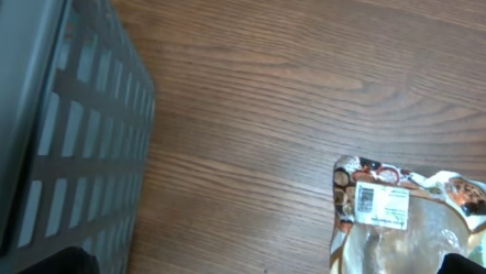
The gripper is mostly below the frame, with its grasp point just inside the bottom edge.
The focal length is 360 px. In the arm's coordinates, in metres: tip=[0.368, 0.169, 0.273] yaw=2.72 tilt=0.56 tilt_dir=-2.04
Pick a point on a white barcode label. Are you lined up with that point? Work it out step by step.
White barcode label: pixel (380, 207)
Where the gripper would land: (254, 203)
Error right in the picture ≈ 0.120 m
Error up in the picture ≈ -0.001 m
Picture right, in the arm's axes = (cos(yaw), sin(yaw)) = (cos(2.72), sin(2.72)) = (-0.912, 0.409)
Picture up, in the arm's axes = (-sin(yaw), cos(yaw)) = (-0.409, -0.912)
Move = error right * picture right + error up * picture up = 0.120 * (-0.912, 0.409) + (-0.001) * (-0.409, -0.912) = (-0.109, 0.050) m
New position = tip + move = (0.368, 0.169) + (-0.109, 0.050) = (0.259, 0.219) m
Length of the move = sqrt((-0.109)^2 + 0.050^2) = 0.120 m
Lined up (within 0.02 m)? 0.120 >= 0.02, so no
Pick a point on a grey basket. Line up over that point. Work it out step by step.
Grey basket: pixel (34, 91)
Where the gripper would land: (254, 203)
Error right in the picture ≈ -0.064 m
Error up in the picture ≈ 0.048 m
Picture right, in the arm's axes = (cos(yaw), sin(yaw)) = (cos(2.72), sin(2.72)) = (-0.912, 0.409)
Picture up, in the arm's axes = (-sin(yaw), cos(yaw)) = (-0.409, -0.912)
Move = error right * picture right + error up * picture up = -0.064 * (-0.912, 0.409) + 0.048 * (-0.409, -0.912) = (0.039, -0.070) m
New position = tip + move = (0.368, 0.169) + (0.039, -0.070) = (0.407, 0.099) m
Length of the move = sqrt(0.039^2 + (-0.070)^2) = 0.080 m
Lined up before moving (within 0.02 m)? 0.080 >= 0.02, so no
